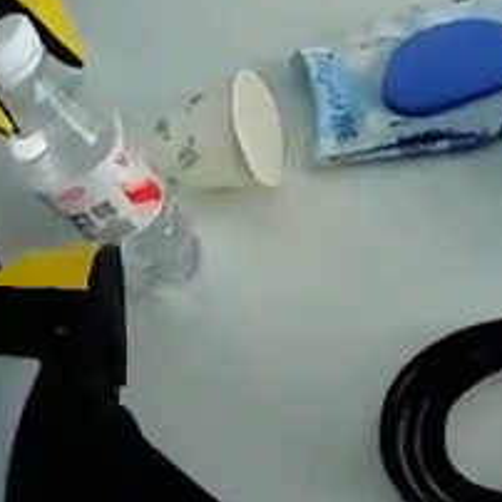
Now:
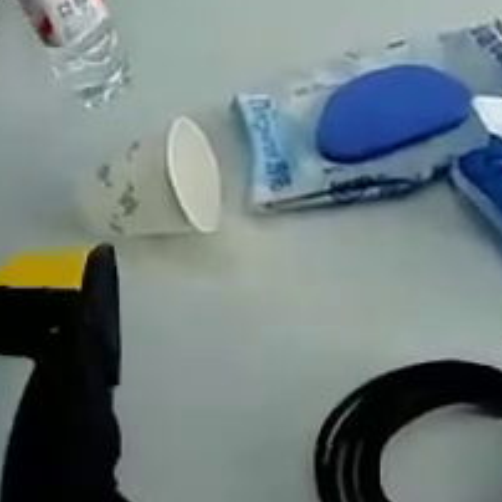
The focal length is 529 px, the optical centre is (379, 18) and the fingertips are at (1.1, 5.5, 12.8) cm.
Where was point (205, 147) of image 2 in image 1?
[267, 100]
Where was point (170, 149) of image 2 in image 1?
[233, 102]
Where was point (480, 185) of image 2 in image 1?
out of view
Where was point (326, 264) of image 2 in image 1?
[393, 219]
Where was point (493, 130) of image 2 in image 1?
out of view
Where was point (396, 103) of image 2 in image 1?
[463, 56]
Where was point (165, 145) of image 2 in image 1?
[228, 98]
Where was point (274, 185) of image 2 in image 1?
[339, 137]
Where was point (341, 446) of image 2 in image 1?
[405, 407]
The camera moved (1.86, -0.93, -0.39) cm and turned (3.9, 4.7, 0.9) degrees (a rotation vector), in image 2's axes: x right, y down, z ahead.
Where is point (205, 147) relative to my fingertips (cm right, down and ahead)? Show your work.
Same point in image 1: (267, 100)
Lens distortion: too large to triangulate
Estimated depth ≈ 35.5 cm
Right of the camera ≈ -12.5 cm
Down from the camera ≈ 9.3 cm
From the fingertips = (right, down, depth) − fingertips = (-12.5, 9.3, 35.5) − (1.1, 5.5, 12.8) = (-13.6, 3.8, 22.7) cm
Between the fingers? no
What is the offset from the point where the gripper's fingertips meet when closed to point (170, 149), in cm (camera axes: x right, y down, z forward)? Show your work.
Same point in image 1: (233, 102)
Lens distortion: too large to triangulate
Estimated depth ≈ 30.4 cm
Right of the camera ≈ -13.1 cm
Down from the camera ≈ 8.2 cm
From the fingertips = (right, down, depth) − fingertips = (-13.1, 8.2, 30.4) − (1.1, 5.5, 12.8) = (-14.2, 2.7, 17.6) cm
Between the fingers? no
